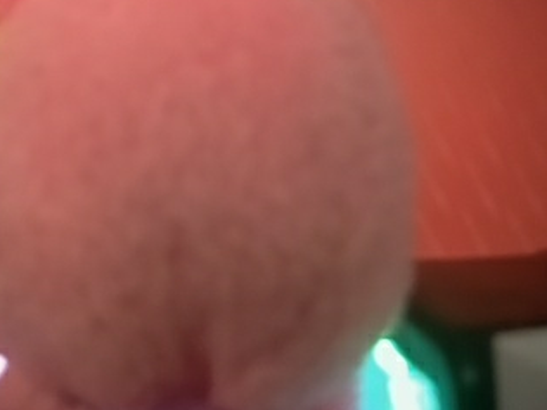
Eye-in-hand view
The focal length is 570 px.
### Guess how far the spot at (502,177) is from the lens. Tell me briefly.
It's about 13.6 centimeters away.

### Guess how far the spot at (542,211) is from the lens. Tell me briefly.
It's about 13.8 centimeters away.

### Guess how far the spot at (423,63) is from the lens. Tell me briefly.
It's about 13.1 centimeters away.

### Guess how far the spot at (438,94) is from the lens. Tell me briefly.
It's about 13.2 centimeters away.

